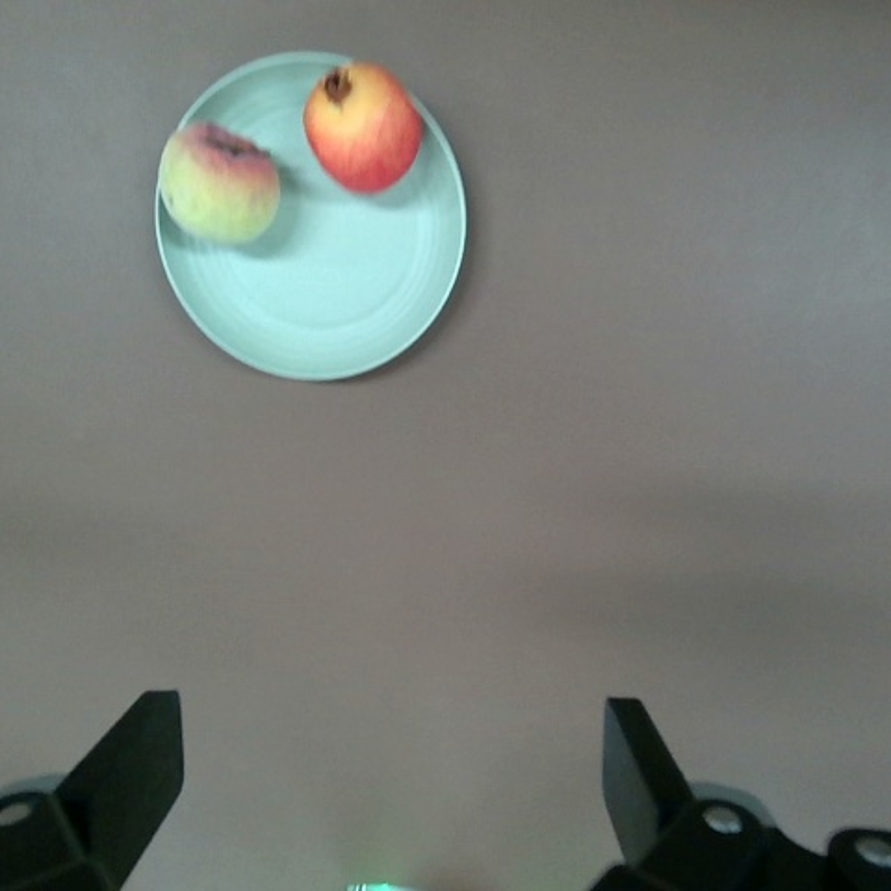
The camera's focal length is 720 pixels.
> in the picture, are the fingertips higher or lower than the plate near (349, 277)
Lower.
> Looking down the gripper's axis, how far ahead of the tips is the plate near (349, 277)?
40.0 cm.
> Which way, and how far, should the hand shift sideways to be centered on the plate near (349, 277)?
5.9 cm to the left.
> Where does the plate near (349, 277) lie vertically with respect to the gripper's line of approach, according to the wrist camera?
14.4 cm up.
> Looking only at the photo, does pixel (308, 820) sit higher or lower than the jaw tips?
Lower.
